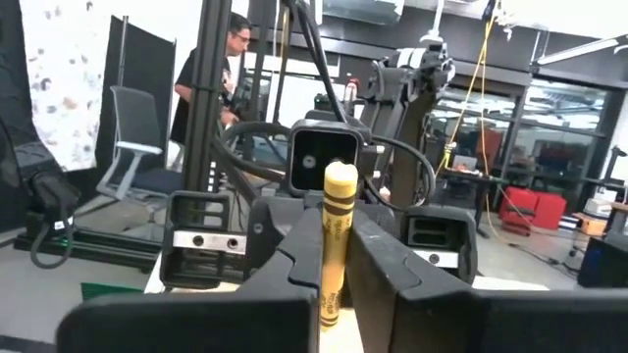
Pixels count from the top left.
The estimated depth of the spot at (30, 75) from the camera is 2063 mm.
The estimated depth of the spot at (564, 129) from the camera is 4174 mm.
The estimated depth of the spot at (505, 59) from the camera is 4037 mm.
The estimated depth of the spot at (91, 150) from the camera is 2579 mm.
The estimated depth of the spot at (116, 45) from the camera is 2725 mm.
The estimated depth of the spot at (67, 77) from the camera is 2310 mm.
